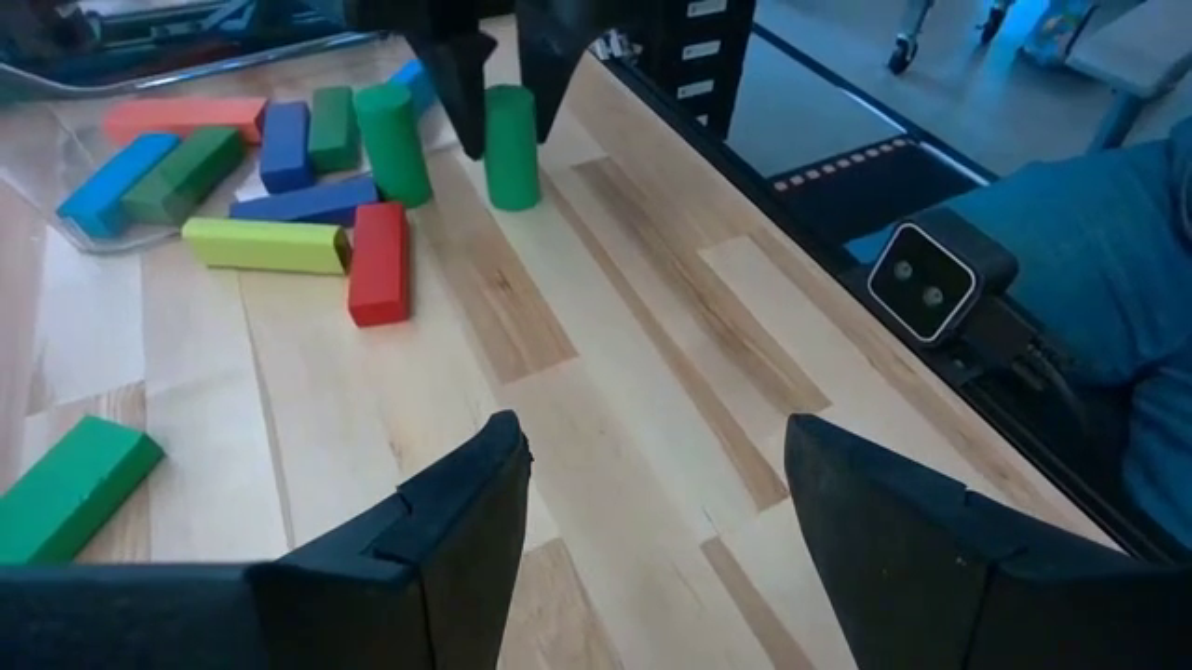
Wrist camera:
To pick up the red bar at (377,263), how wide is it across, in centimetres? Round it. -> 3 cm
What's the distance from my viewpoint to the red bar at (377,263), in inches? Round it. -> 11 in
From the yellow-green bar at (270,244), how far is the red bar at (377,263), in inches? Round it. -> 2 in
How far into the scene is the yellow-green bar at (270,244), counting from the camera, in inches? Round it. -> 11 in
